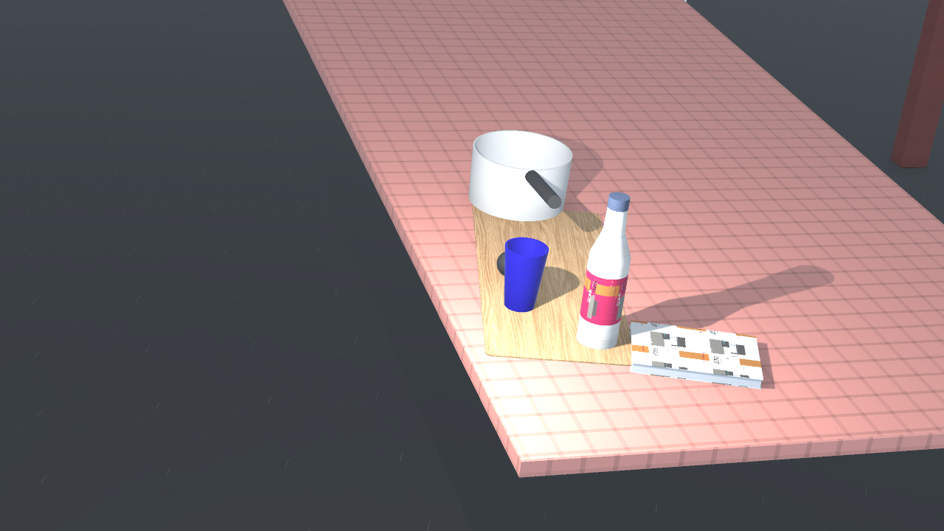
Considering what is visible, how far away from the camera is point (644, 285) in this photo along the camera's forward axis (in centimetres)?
251.5

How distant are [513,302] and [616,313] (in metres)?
0.171

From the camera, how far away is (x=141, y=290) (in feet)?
11.780

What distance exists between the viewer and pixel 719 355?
7.559ft

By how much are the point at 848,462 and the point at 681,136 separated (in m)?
0.766

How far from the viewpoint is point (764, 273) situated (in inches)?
102.30

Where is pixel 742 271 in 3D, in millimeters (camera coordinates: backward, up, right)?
(-2595, -10, 440)

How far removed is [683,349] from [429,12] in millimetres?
1531

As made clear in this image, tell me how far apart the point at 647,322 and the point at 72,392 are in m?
1.350

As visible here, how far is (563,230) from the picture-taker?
2657 mm

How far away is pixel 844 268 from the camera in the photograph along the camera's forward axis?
8.679ft

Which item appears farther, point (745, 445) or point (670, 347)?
point (670, 347)

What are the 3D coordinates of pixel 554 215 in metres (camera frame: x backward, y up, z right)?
(-2.702, 0.084, 0.141)

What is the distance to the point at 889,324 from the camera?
2.484m

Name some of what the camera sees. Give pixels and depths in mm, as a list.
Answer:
- cup (523, 272): 2349 mm
- book (695, 355): 2298 mm

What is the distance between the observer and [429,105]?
310.7 cm

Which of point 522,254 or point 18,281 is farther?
point 18,281

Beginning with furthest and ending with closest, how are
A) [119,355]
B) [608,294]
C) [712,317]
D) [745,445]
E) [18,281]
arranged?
1. [18,281]
2. [119,355]
3. [712,317]
4. [608,294]
5. [745,445]
